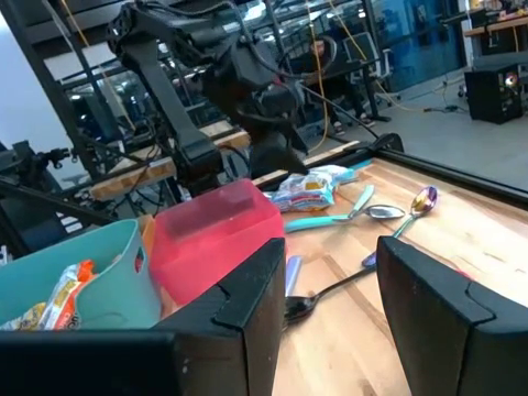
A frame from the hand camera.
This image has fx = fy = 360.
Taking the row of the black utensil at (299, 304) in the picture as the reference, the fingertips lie above it.
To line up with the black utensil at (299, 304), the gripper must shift left.
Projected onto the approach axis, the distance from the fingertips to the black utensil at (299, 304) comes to 8.9 inches.
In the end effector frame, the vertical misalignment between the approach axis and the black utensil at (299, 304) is 7.5 inches down.
